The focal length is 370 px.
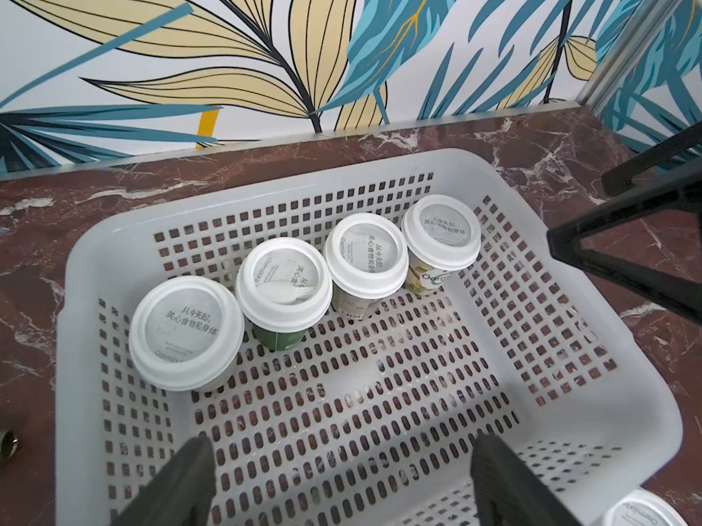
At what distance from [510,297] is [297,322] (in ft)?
0.65

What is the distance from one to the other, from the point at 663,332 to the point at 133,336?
0.52 metres

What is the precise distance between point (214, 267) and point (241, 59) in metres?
0.24

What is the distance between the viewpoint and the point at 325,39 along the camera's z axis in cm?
42.9

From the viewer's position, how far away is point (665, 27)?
581 mm

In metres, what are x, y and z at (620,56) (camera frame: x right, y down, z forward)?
(0.455, -0.329, 0.627)

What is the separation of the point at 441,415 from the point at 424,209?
6.61 inches

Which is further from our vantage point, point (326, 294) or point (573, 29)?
point (573, 29)

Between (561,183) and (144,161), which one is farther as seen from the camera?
(561,183)

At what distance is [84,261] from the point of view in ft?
0.77

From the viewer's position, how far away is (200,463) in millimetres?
89

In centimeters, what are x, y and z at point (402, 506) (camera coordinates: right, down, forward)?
(3.8, 16.7, 28.7)

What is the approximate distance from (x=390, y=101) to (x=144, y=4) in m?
0.32

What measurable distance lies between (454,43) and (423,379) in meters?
0.42

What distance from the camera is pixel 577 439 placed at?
0.962 ft

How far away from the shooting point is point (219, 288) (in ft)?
0.86

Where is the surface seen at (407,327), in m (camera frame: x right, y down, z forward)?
(0.054, 0.057, 0.364)

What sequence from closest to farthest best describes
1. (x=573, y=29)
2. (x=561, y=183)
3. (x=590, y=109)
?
(x=561, y=183)
(x=573, y=29)
(x=590, y=109)

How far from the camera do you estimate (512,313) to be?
344 millimetres

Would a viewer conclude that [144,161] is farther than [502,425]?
Yes

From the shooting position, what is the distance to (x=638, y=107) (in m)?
0.64

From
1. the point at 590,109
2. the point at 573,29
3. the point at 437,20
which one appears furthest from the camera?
the point at 590,109

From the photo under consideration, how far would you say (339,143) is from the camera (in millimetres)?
496
